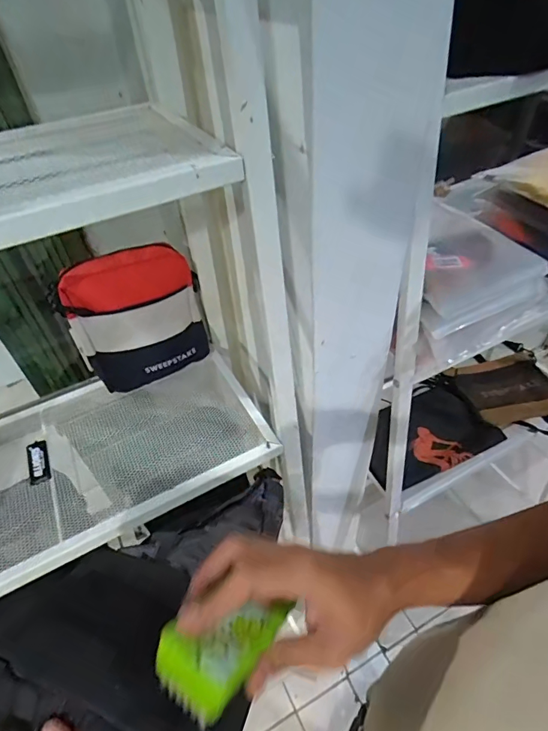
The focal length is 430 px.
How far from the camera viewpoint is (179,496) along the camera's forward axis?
52.6 centimetres

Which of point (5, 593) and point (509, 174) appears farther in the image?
point (509, 174)

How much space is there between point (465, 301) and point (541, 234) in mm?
342

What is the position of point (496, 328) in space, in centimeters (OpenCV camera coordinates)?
(29.9, -5.0, 58.1)

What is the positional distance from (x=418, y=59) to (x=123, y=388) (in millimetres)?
510

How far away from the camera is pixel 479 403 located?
994mm

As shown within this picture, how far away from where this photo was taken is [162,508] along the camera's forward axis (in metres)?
0.517

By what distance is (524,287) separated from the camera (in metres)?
0.578

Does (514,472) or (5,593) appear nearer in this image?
(5,593)

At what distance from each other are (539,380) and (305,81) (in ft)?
3.220

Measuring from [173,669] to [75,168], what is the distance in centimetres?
35.3

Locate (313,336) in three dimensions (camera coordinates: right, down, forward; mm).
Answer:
(46, -33, 502)

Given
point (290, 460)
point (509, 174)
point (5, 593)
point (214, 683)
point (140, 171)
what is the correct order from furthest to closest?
point (509, 174)
point (290, 460)
point (5, 593)
point (140, 171)
point (214, 683)

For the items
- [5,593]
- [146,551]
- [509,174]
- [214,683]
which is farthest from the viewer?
[509,174]

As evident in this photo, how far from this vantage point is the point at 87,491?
3.867 feet

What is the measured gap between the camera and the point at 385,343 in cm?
56.1

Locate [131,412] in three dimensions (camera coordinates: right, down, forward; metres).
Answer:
(-0.205, 0.067, 0.620)

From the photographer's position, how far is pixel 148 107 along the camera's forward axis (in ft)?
1.484

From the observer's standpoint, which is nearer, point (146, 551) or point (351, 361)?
point (351, 361)

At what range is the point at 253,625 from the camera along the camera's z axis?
0.283 meters

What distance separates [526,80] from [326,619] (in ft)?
1.684

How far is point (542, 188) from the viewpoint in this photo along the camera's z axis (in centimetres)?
71.7

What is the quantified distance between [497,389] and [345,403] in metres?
0.580
